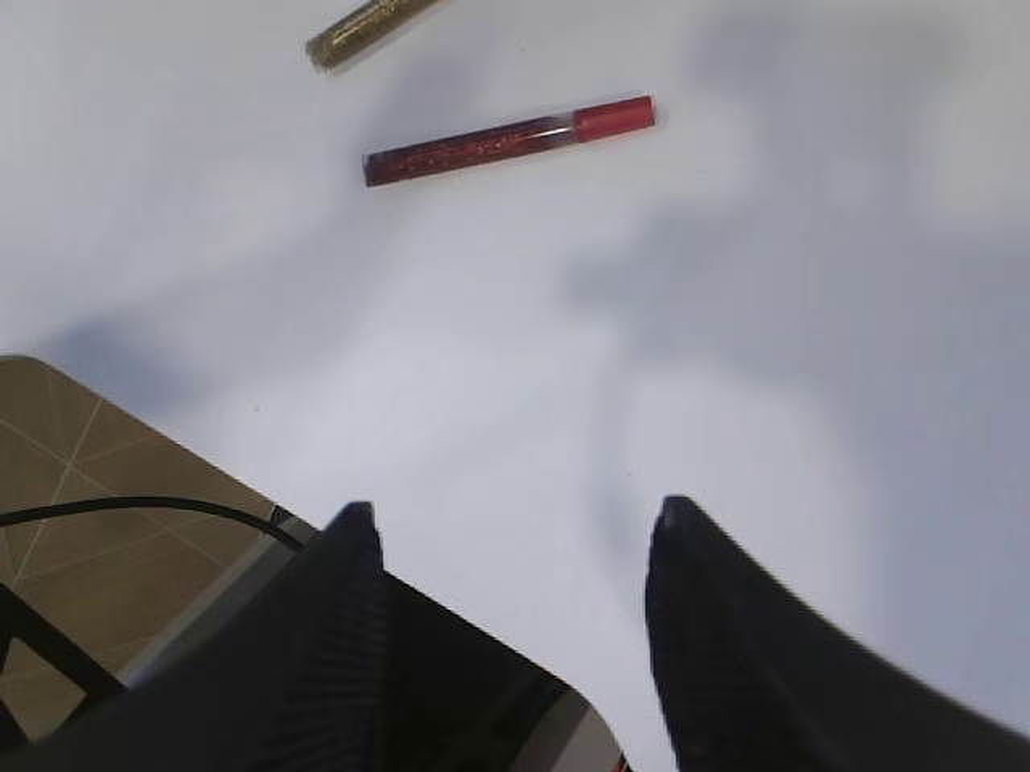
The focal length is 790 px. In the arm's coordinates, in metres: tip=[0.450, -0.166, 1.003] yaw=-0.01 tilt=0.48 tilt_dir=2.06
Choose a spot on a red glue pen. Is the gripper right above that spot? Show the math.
Red glue pen: at (507, 140)
Going straight down, the gripper lands at: (627, 412)
Error right in the picture: about -0.051 m
Error up in the picture: about 0.117 m
Picture right, in the arm's axes = (cos(yaw), sin(yaw)) = (cos(-0.01), sin(-0.01)) = (1.000, -0.010)
Picture up, in the arm's axes = (-sin(yaw), cos(yaw)) = (0.010, 1.000)
Move = error right * picture right + error up * picture up = -0.051 * (1.000, -0.010) + 0.117 * (0.010, 1.000) = (-0.050, 0.118) m
Goal = tip + move = (0.450, -0.166) + (-0.050, 0.118) = (0.400, -0.048) m
Length of the move = sqrt((-0.050)^2 + 0.118^2) = 0.128 m
Lined up (within 0.02 m)? 0.128 >= 0.02, so no
